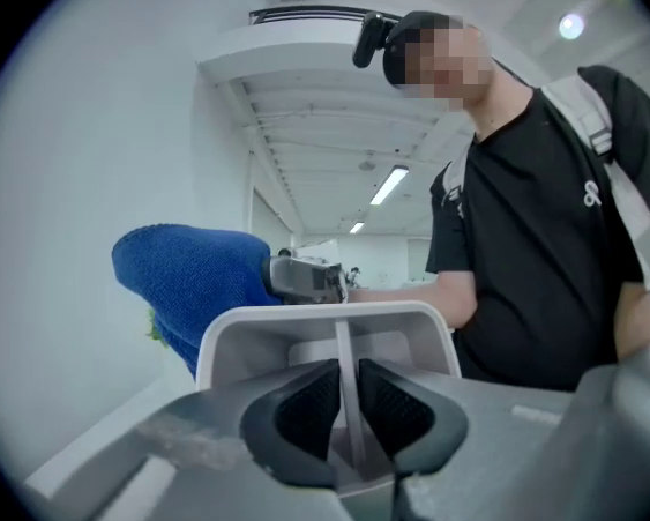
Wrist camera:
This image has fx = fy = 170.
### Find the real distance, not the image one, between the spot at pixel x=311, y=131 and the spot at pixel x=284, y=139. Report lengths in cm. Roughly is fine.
32 centimeters

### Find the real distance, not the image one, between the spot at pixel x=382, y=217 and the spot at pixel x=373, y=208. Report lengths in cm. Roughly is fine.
59 centimeters

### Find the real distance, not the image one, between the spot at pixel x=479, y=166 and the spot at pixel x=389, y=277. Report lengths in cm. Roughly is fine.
415 centimeters

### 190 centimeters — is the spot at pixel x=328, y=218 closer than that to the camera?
no

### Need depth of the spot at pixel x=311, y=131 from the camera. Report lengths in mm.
1625 millimeters

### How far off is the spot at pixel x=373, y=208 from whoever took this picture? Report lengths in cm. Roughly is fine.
354 centimeters

